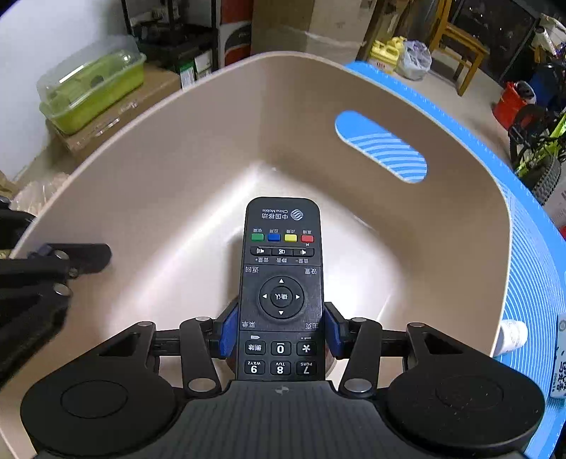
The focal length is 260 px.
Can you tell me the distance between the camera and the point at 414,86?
3.977 ft

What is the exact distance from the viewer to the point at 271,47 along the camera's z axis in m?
0.71

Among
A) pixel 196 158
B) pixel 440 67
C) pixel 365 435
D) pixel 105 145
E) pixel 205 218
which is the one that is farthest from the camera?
pixel 440 67

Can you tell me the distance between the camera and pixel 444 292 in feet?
0.50

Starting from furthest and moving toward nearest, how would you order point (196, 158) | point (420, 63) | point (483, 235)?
1. point (420, 63)
2. point (196, 158)
3. point (483, 235)

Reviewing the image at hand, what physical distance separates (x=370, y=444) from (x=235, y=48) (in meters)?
1.08

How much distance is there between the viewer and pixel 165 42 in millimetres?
619

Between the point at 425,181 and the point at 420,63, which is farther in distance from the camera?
the point at 420,63

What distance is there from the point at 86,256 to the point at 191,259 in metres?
0.10

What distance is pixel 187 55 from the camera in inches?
26.20

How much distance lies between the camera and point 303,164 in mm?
237

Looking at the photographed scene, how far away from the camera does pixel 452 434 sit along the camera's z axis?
0.03 meters

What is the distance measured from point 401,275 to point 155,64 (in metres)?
0.97

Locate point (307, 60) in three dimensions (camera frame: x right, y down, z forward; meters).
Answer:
(0.018, -0.136, 0.155)

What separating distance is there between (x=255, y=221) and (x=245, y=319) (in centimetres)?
5.5

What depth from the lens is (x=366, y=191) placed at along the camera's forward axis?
22.1 centimetres

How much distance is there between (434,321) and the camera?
142 mm

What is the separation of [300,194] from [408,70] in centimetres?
154.5

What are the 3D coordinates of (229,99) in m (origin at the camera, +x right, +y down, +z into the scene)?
(-0.036, -0.102, 0.158)

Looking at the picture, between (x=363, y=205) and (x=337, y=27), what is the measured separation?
0.81 metres

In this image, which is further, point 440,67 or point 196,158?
point 440,67

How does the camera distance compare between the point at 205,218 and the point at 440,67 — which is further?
the point at 440,67

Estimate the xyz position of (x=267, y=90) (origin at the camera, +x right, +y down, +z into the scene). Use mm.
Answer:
(-11, -121, 176)
